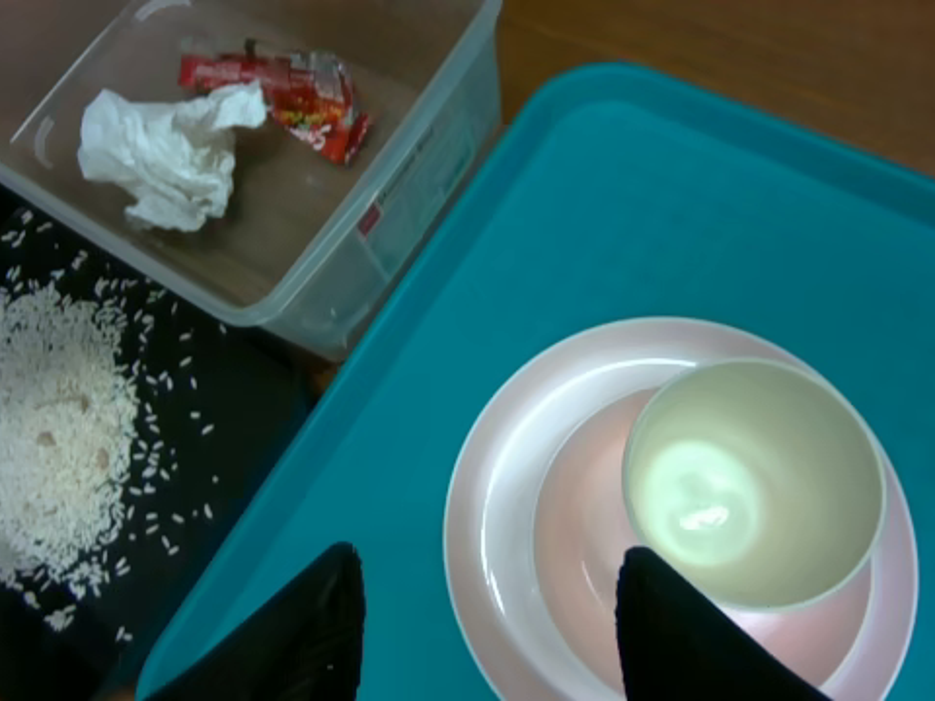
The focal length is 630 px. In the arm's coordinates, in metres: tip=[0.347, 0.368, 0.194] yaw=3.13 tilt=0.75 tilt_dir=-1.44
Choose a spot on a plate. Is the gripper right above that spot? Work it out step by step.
Plate: at (528, 610)
Going straight down, the gripper lands at: (545, 562)
Error right in the picture ≈ -0.008 m
Error up in the picture ≈ -0.020 m
Picture right, in the arm's axes = (cos(yaw), sin(yaw)) = (cos(3.13), sin(3.13)) = (-1.000, 0.012)
Picture up, in the arm's axes = (-sin(yaw), cos(yaw)) = (-0.012, -1.000)
Move = error right × picture right + error up × picture up = -0.008 × (-1.000, 0.012) + (-0.020) × (-0.012, -1.000) = (0.008, 0.020) m
Goal = tip + move = (0.347, 0.368) + (0.008, 0.020) = (0.355, 0.388) m
Length of the move = √(0.008² + 0.020²) = 0.022 m
Lined up (within 0.02 m)? 0.022 ≥ 0.02, so no
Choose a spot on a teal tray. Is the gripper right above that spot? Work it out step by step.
Teal tray: at (655, 205)
Going straight down, the gripper lands at: (545, 562)
Error right in the picture ≈ 0.060 m
Error up in the picture ≈ 0.176 m
Picture right, in the arm's axes = (cos(yaw), sin(yaw)) = (cos(3.13), sin(3.13)) = (-1.000, 0.012)
Picture up, in the arm's axes = (-sin(yaw), cos(yaw)) = (-0.012, -1.000)
Move = error right × picture right + error up × picture up = 0.060 × (-1.000, 0.012) + 0.176 × (-0.012, -1.000) = (-0.062, -0.175) m
Goal = tip + move = (0.347, 0.368) + (-0.062, -0.175) = (0.285, 0.193) m
Length of the move = √((-0.062)² + (-0.175)²) = 0.186 m
Lined up (within 0.02 m)? 0.186 ≥ 0.02, so no
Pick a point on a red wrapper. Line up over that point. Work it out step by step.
Red wrapper: at (304, 76)
Going straight down, the gripper lands at: (545, 562)
Error right in the picture ≈ -0.127 m
Error up in the picture ≈ 0.253 m
Picture right, in the arm's axes = (cos(yaw), sin(yaw)) = (cos(3.13), sin(3.13)) = (-1.000, 0.012)
Picture up, in the arm's axes = (-sin(yaw), cos(yaw)) = (-0.012, -1.000)
Move = error right × picture right + error up × picture up = -0.127 × (-1.000, 0.012) + 0.253 × (-0.012, -1.000) = (0.124, -0.255) m
Goal = tip + move = (0.347, 0.368) + (0.124, -0.255) = (0.471, 0.113) m
Length of the move = √(0.124² + (-0.255)²) = 0.284 m
Lined up to begin with (within 0.02 m)? 0.284 ≥ 0.02, so no
